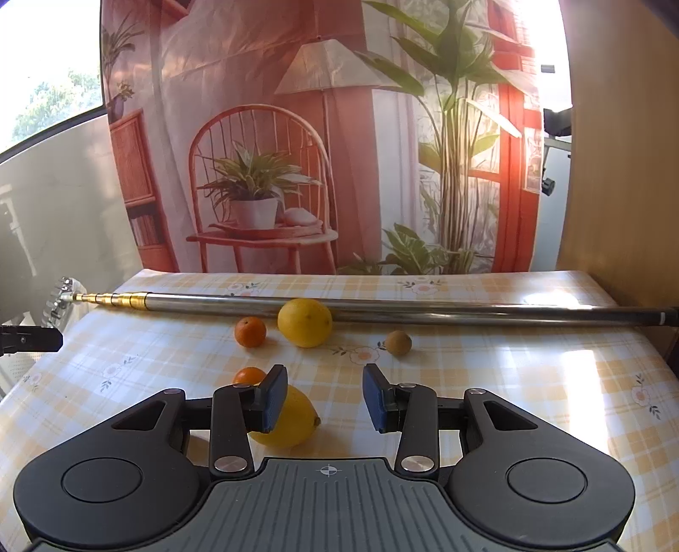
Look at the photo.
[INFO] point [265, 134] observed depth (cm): 69.0
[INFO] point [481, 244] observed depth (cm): 68.0
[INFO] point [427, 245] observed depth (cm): 73.4
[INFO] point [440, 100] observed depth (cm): 55.0
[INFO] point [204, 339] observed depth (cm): 38.8
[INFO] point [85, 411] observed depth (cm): 27.8
